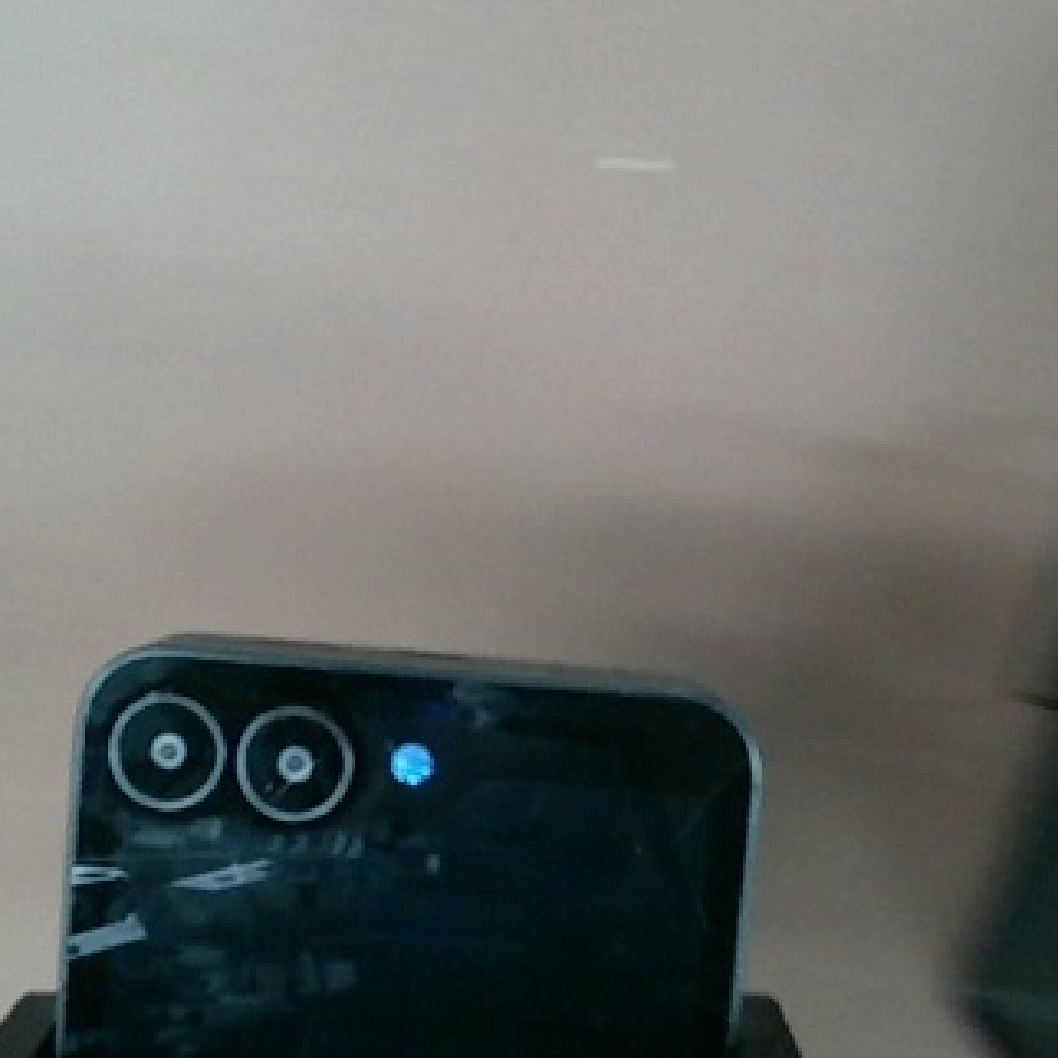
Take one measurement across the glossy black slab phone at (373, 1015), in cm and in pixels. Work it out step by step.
Physical size: about 7.2 cm
Edge pixels: (65, 998), (727, 1036)
Size in pixels = sqrt((727 - 65)^2 + (1036 - 998)^2) = 663 px
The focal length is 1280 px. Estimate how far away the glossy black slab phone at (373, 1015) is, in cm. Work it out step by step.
Depth = focal length * physical size / size in pixels = 1280 * 7.2 / 663 = 13.9 cm
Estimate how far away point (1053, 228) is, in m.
0.347
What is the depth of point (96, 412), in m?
0.339
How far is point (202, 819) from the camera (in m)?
0.133
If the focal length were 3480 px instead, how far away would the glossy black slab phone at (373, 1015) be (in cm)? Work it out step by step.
Depth = focal length * physical size / size in pixels = 3480 * 7.2 / 663 = 37.8 cm
